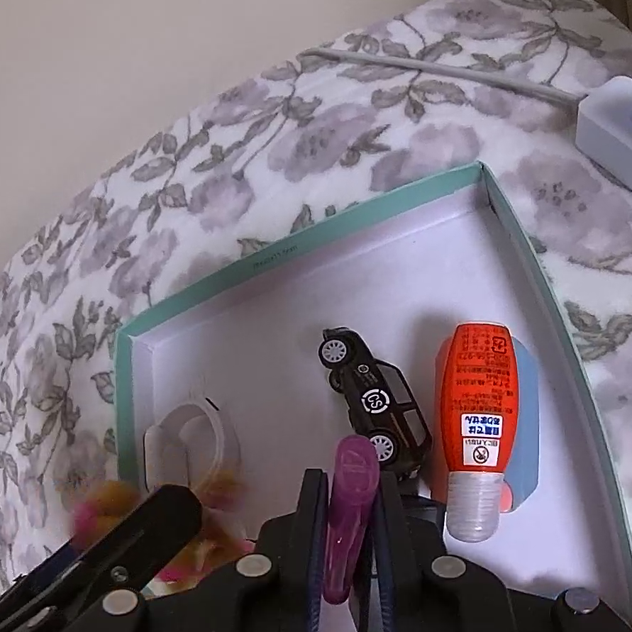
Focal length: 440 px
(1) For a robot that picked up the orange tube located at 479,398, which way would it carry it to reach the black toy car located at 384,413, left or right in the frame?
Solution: left
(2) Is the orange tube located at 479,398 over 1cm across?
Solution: yes
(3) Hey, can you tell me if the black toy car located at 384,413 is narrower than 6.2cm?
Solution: yes
